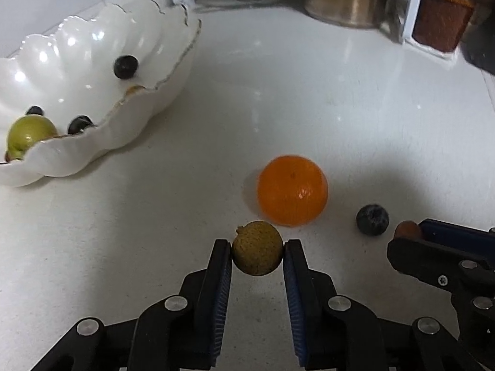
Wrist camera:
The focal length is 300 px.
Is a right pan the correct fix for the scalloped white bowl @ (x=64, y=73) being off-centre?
No
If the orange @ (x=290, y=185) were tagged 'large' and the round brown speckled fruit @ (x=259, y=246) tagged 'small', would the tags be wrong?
No
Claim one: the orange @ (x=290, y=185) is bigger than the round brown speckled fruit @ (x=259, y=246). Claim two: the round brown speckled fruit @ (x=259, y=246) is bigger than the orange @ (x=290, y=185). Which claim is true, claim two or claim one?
Claim one
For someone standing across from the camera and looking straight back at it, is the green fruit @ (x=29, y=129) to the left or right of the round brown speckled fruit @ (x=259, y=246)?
Right
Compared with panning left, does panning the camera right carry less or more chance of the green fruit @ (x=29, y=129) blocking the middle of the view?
Less
